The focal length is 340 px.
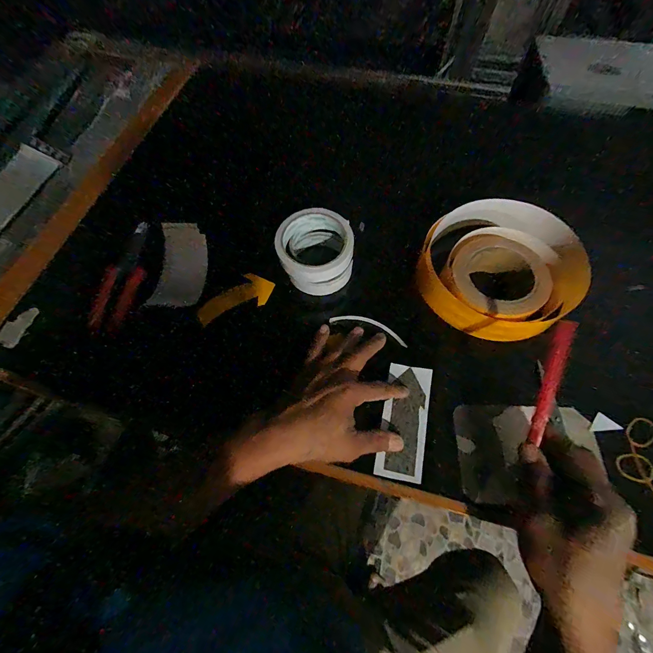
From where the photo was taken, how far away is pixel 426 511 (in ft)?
3.31

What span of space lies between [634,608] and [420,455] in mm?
1104

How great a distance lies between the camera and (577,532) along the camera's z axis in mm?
249

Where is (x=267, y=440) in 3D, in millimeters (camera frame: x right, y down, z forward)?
(-56, 108, 316)

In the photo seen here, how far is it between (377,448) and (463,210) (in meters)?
0.33

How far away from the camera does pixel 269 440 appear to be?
0.32 metres

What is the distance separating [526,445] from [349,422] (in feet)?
0.53

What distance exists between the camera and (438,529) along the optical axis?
3.259ft

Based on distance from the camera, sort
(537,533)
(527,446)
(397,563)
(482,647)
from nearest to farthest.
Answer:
(537,533), (527,446), (482,647), (397,563)

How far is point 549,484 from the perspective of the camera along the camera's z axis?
277mm

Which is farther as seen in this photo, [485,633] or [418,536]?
[418,536]

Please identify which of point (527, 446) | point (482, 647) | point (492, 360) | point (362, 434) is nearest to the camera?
point (527, 446)

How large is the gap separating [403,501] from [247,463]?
2.918 feet

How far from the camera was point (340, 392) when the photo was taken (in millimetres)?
337

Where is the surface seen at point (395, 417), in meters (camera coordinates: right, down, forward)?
(0.079, 0.104, 0.384)

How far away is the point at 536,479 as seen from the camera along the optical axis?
28.4 centimetres

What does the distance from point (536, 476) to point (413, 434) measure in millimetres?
122

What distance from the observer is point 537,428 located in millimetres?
302

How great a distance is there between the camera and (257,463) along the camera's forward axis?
1.016ft

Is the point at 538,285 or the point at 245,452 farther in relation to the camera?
the point at 538,285

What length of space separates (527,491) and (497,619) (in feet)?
1.19

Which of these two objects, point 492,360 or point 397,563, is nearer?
point 492,360

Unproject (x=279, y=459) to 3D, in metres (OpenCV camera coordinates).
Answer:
(-0.044, 0.124, 0.313)
